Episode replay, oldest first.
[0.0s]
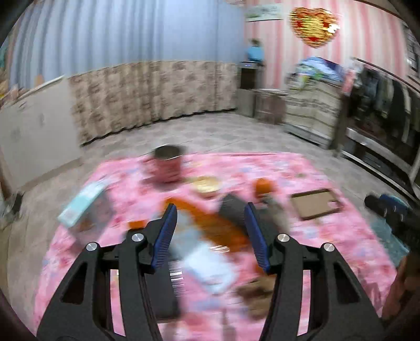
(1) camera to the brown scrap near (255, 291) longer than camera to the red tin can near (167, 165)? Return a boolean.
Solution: False
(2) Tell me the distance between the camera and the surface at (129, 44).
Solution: 143 cm
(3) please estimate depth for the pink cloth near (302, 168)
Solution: 43 cm
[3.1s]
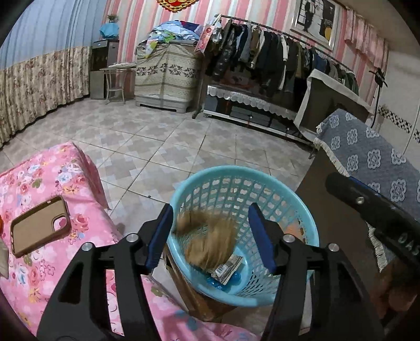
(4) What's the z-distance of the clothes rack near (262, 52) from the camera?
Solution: 130 cm
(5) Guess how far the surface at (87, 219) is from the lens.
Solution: 18 cm
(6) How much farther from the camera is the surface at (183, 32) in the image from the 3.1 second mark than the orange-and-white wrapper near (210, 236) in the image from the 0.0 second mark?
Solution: 111 cm
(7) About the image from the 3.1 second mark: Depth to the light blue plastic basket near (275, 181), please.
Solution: 30 cm
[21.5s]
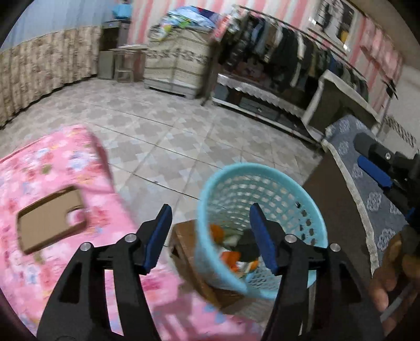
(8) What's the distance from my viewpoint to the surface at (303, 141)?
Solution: 191 cm
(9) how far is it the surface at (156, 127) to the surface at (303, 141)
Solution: 182 cm
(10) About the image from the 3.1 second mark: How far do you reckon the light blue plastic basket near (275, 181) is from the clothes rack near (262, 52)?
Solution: 162 cm
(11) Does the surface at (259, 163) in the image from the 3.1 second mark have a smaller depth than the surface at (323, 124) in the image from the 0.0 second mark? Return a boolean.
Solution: True
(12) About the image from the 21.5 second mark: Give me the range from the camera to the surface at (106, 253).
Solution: 6 cm
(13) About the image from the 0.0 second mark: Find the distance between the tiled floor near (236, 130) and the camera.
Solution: 206 cm
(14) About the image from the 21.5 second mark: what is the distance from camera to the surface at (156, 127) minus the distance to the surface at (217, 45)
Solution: -24 cm
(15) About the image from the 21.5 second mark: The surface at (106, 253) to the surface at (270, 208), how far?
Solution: 35 cm
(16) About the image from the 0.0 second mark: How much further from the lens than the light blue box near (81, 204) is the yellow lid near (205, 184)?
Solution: 16 cm
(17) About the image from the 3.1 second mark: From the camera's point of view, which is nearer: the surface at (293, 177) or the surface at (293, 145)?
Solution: The surface at (293, 177)
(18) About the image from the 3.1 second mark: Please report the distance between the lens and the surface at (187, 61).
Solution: 152 cm
